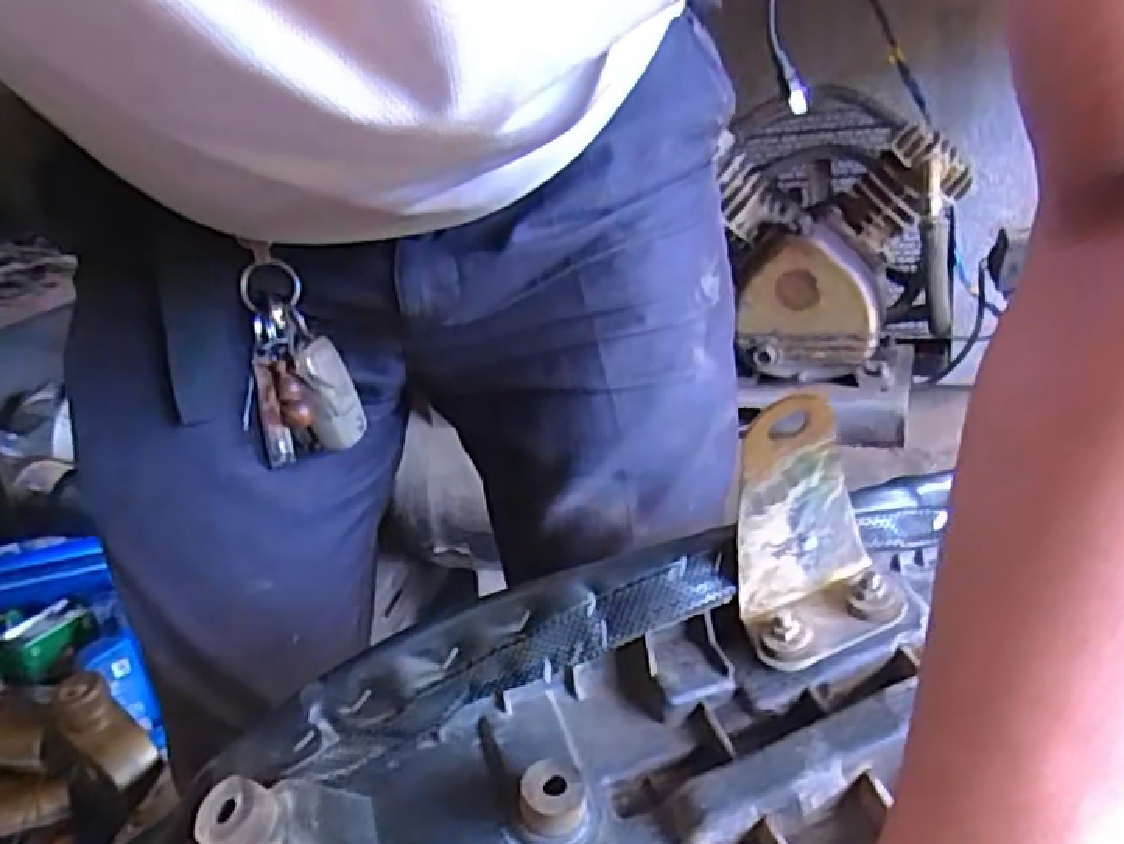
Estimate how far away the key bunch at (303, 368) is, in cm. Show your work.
Opposite edges: (244, 241), (325, 450)
True size ~ 12.7 cm
Apparent size = sqrt((325 - 244)**2 + (450 - 241)**2) = 224 px
Focal length ~ 880 px
Distance from the camera = focal length * true size / apparent size = 880 * 12.7 / 224 = 49.9 cm
